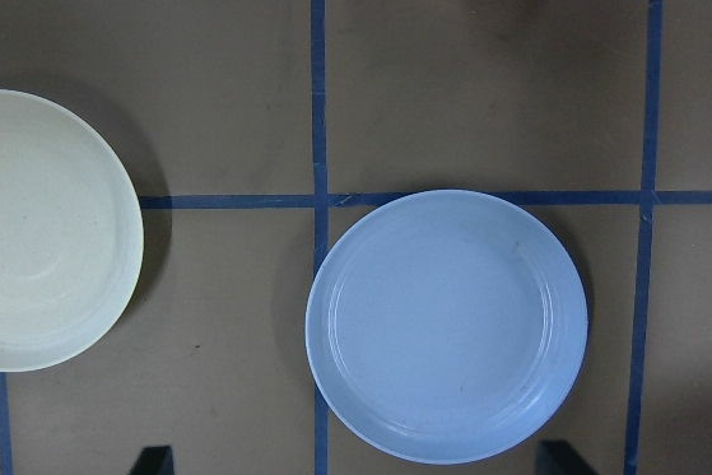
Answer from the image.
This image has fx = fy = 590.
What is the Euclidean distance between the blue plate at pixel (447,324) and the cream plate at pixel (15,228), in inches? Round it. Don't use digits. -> thirteen inches
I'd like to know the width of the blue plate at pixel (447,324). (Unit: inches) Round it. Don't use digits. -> eight inches
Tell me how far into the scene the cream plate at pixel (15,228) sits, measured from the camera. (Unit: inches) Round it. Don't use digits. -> seventeen inches
